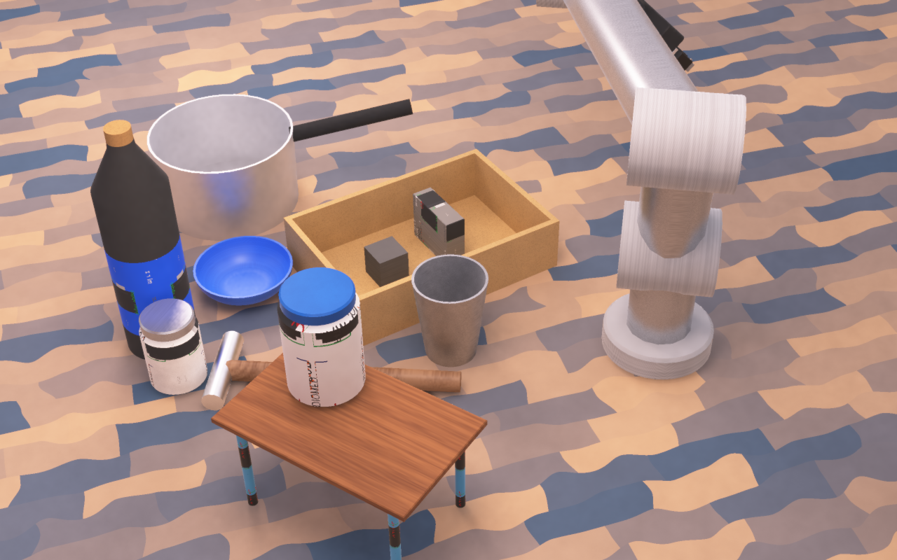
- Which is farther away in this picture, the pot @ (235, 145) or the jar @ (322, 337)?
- the pot
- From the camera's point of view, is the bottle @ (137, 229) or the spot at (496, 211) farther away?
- the spot at (496, 211)
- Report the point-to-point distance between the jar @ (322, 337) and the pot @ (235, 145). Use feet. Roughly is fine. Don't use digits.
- two feet
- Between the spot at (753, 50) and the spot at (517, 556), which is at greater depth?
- the spot at (753, 50)
